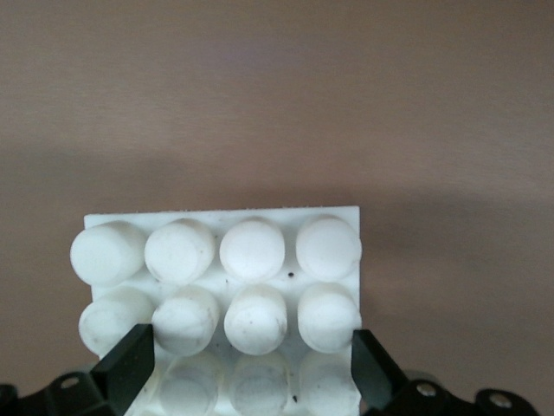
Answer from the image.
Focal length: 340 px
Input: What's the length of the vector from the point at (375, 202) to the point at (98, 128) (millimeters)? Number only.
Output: 131
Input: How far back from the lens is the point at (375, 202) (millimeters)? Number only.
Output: 154
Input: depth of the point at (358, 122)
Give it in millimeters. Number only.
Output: 150
